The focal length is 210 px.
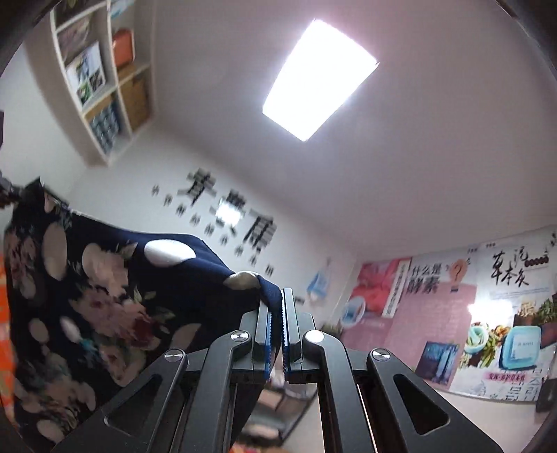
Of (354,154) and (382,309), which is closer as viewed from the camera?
(354,154)

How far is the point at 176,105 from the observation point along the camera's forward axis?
4.013 feet

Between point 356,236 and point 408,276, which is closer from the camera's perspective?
point 408,276

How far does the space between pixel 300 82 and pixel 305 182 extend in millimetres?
739

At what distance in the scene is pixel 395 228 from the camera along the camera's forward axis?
123.0 centimetres

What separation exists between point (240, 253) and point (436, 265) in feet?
4.434

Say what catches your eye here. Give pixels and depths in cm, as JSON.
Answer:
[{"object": "ceiling light", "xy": [316, 76], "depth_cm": 61.1}]

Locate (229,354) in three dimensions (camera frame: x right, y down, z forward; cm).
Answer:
(-1.8, 4.2, 6.7)

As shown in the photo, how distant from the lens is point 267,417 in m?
1.123

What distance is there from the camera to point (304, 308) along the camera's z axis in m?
1.603

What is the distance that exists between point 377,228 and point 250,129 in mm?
1041

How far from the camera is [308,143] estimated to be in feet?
3.513

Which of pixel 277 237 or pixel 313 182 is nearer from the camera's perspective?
pixel 313 182

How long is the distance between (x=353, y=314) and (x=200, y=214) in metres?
1.374

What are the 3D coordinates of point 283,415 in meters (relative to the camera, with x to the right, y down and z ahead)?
(0.043, 1.429, 1.255)

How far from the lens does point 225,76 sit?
0.879 m

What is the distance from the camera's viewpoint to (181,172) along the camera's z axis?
141.9cm

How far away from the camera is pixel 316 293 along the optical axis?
5.498 ft
